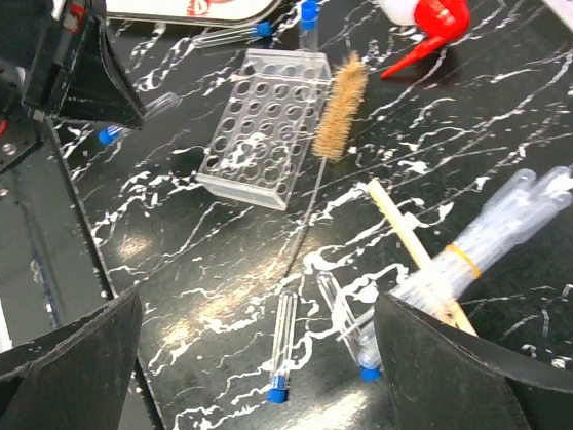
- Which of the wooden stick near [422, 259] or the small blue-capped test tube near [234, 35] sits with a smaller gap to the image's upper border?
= the small blue-capped test tube
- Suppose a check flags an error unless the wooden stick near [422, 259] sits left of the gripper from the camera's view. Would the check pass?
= no
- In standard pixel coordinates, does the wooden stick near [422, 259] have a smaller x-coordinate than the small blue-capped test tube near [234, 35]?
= no
